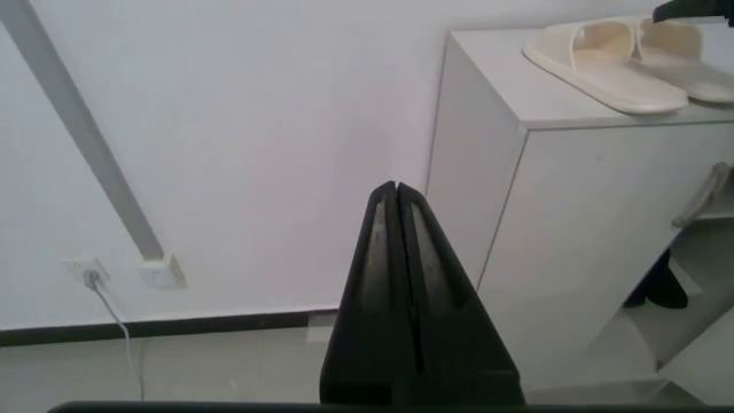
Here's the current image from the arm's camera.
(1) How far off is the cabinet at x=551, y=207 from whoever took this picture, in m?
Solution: Depth: 0.337 m.
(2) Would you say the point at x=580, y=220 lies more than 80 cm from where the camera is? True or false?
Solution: False
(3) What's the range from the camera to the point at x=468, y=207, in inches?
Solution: The point at x=468, y=207 sits about 16.4 in away.
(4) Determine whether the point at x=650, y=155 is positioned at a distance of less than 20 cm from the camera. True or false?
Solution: False
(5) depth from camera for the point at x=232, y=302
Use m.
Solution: Maybe 0.759 m.
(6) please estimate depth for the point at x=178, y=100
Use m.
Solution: It's roughly 0.482 m from the lens.
